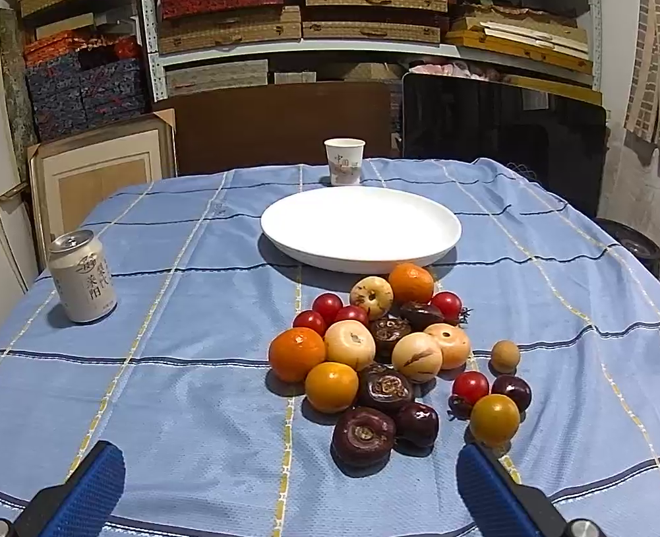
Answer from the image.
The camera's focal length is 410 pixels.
From where the picture was taken, the white plate at (361,227) is about 0.565 m away.
In the real scene, pixel (599,375) and the white plate at (361,227) are separated by 0.361 m, point to point.
Pixel (417,375) is more remote from the camera than pixel (182,493) by 0.081 m.
The picture puts pixel (599,375) at a depth of 0.311 m.
Looking through the camera, pixel (602,217) is about 1.666 m away.
The real-world distance between pixel (267,4) and pixel (182,493) is approximately 1.483 m.
Comparing pixel (134,497) and pixel (267,4), the more distant object is pixel (267,4).
From the viewpoint of this photo, pixel (165,431) is 0.266 m away.
